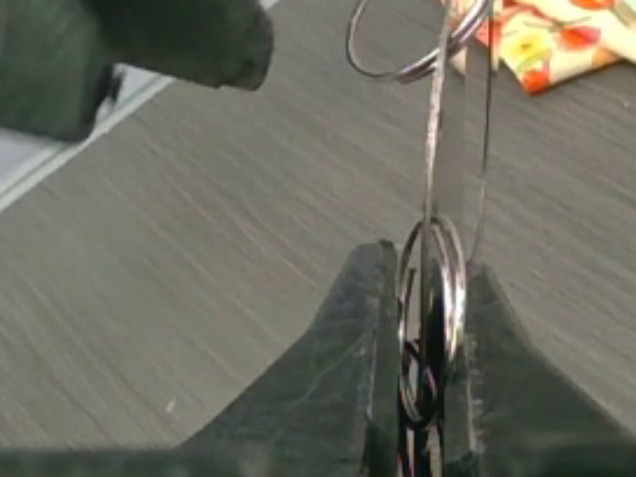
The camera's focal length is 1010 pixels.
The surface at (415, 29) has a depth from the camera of 27 inches.
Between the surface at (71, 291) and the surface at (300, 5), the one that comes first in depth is the surface at (71, 291).
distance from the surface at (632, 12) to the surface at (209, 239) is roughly 11 inches
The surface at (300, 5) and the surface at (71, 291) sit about 10 inches from each other.
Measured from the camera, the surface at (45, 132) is 5 inches away.
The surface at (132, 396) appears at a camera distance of 22 inches.
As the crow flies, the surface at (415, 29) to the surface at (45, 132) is 23 inches.
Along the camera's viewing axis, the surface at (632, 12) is 23 inches out.
